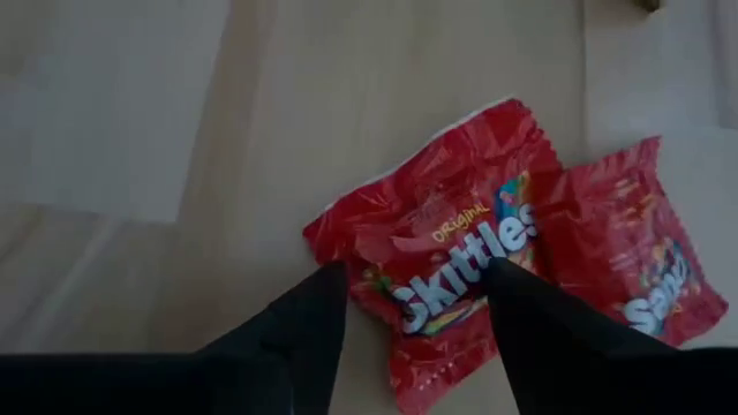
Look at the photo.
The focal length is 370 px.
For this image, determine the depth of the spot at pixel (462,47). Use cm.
14.1 cm
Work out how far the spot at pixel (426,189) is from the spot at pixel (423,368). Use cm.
5.1 cm
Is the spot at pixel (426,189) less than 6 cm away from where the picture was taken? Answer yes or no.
no
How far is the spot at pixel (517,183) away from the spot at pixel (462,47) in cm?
5.8 cm
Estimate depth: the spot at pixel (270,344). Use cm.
6.1 cm
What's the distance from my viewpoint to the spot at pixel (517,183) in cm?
12.1 cm
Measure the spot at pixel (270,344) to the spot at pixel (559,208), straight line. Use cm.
9.8 cm
